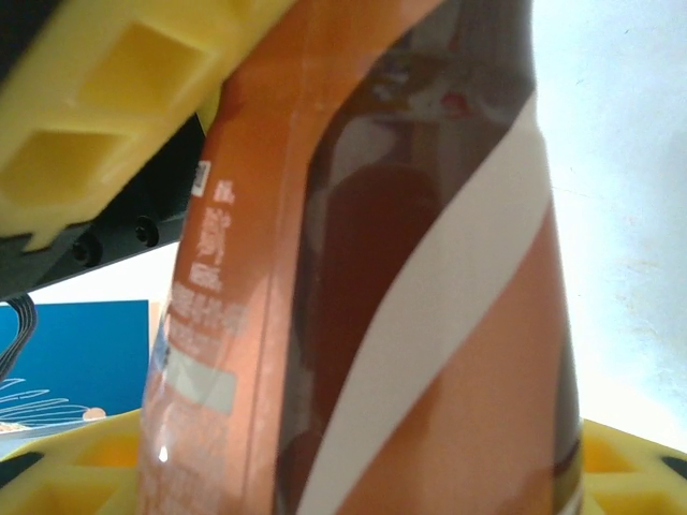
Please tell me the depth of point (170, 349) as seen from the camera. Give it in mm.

60 mm

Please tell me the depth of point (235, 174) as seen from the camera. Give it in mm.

57 mm

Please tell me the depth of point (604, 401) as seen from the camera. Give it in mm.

120 mm

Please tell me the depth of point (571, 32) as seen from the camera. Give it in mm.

128 mm

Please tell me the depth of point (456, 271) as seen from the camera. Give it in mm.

54 mm

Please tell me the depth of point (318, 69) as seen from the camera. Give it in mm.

55 mm

